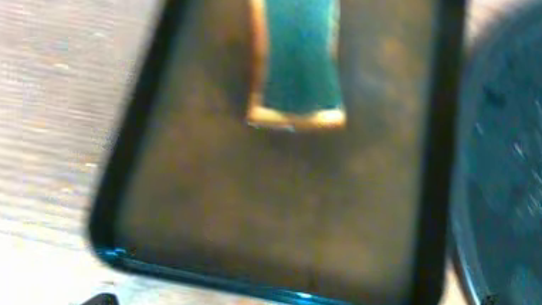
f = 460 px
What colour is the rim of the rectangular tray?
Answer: Black or very dark
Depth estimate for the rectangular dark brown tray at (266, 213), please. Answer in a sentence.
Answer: The picture puts the rectangular dark brown tray at (266, 213) at a depth of 27 cm.
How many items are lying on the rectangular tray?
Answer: There is one item visible on it.
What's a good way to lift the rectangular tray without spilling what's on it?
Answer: Hold it firmly by its rim and keep it level so the item on it doesn't slide off.
